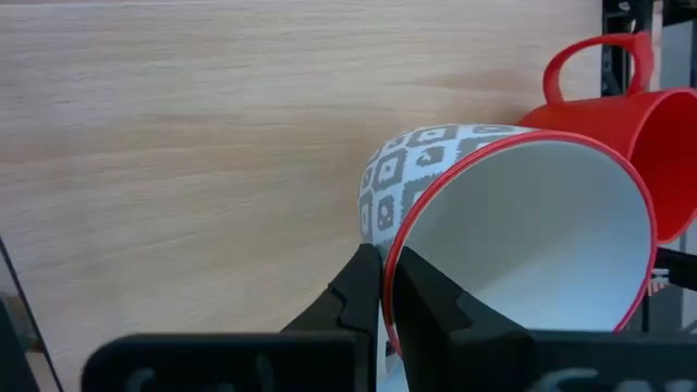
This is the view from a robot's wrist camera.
The gap from the gripper tips to the red mug located at (661, 143) is around 22.1 cm.
The planar move that aligns the end effector with the red handle located at (635, 43) is 15.3 cm to the right and 7.2 cm up.
